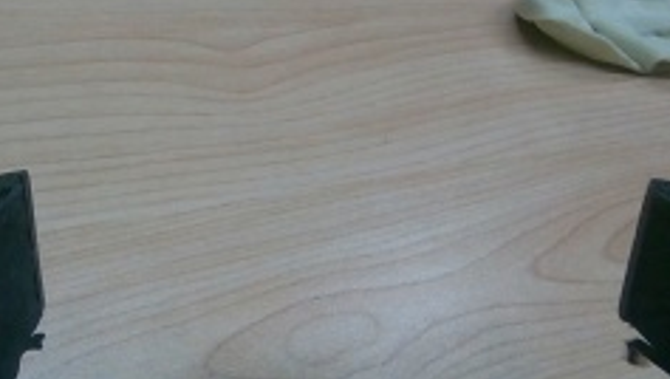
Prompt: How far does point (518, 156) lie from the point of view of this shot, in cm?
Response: 21.9 centimetres

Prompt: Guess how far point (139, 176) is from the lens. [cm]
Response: 17.0 centimetres

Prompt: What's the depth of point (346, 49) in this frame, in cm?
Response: 24.4 centimetres

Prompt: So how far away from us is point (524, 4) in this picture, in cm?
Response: 27.9 centimetres

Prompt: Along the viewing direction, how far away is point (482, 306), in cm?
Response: 16.7 centimetres

